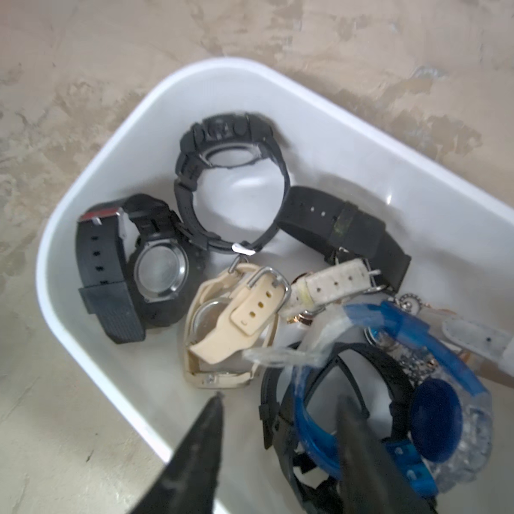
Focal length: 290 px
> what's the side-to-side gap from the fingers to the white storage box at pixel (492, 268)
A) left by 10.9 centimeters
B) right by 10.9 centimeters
B)
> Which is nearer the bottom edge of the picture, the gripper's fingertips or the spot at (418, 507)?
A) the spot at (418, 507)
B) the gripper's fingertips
A)
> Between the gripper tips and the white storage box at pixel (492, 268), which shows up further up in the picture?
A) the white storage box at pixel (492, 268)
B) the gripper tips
A)
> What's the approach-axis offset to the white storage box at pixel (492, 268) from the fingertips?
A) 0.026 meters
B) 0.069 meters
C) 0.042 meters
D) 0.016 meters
B)
